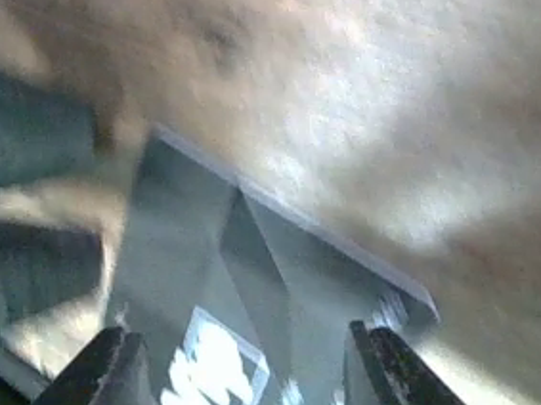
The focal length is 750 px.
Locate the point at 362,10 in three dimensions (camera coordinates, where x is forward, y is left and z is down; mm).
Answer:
(96, -12, -25)

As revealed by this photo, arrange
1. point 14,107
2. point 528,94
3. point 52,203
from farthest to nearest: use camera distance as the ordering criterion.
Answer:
point 52,203 > point 14,107 > point 528,94

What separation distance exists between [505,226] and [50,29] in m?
0.081

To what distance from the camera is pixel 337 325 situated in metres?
0.117

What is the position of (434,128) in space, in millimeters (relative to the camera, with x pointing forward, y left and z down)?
(97, -21, -10)

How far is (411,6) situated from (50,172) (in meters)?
0.070

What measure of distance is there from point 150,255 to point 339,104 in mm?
49

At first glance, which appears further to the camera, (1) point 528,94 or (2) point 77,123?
(2) point 77,123

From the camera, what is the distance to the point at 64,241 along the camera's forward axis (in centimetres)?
10.4

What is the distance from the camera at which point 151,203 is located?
12.8cm

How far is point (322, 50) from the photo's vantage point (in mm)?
101

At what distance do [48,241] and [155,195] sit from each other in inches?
1.09

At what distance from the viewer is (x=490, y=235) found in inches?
3.88

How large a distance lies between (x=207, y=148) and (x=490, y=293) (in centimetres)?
4.7

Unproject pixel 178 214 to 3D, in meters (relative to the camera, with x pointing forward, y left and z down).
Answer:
(0.126, 0.015, 0.002)

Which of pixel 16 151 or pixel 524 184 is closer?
pixel 524 184

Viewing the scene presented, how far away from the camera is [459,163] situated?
9.7 cm

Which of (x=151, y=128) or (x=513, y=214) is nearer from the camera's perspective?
(x=513, y=214)

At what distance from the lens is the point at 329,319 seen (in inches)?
4.61

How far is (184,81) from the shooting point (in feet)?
0.377

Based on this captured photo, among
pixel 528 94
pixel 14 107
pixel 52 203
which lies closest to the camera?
pixel 528 94

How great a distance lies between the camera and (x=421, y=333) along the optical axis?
0.359 feet

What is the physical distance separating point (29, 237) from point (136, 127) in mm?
31
